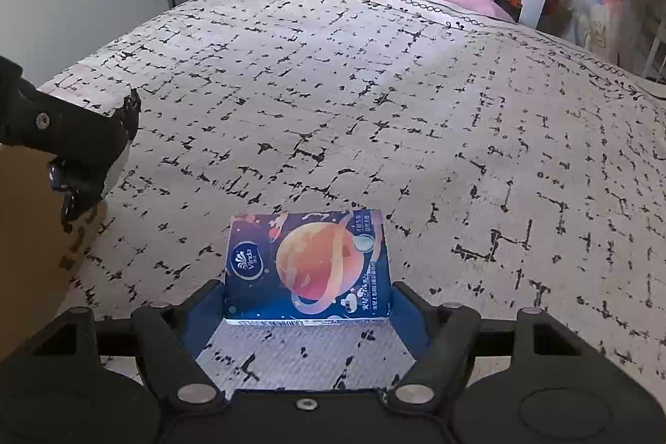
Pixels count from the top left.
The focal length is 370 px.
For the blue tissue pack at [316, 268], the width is 6.4 centimetres.
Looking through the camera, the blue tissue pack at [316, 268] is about 14.2 centimetres away.
